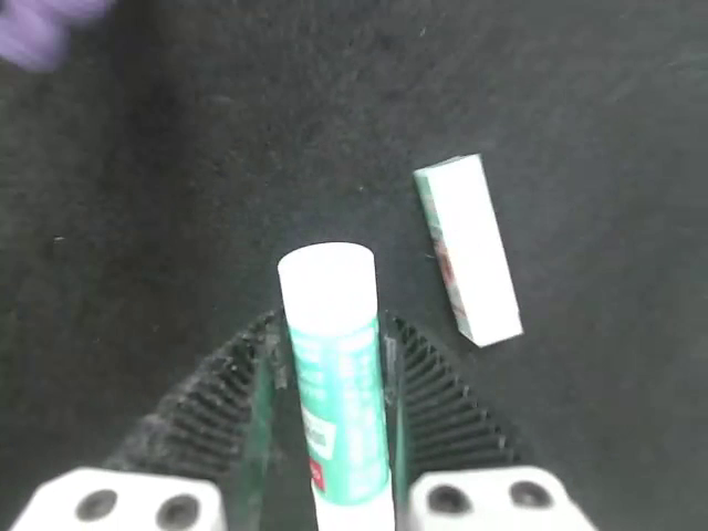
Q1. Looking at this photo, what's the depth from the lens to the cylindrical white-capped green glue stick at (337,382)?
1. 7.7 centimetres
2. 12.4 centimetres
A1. 2

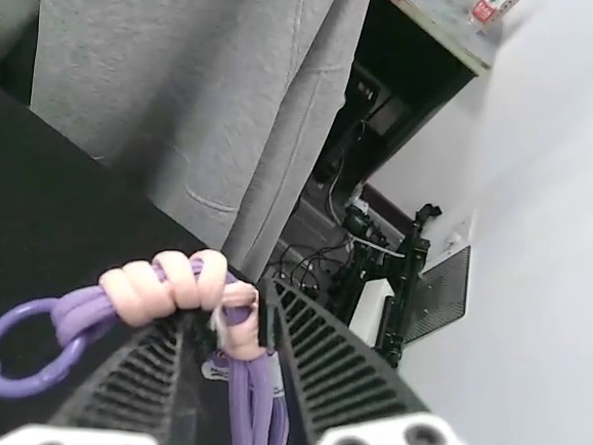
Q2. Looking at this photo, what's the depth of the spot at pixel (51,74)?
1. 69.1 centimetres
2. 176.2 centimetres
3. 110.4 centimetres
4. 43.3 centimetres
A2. 4

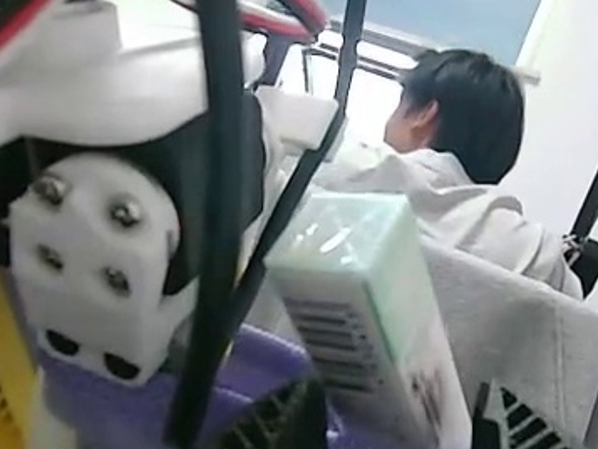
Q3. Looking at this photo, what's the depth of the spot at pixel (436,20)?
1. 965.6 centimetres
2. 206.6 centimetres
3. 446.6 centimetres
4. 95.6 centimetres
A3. 2

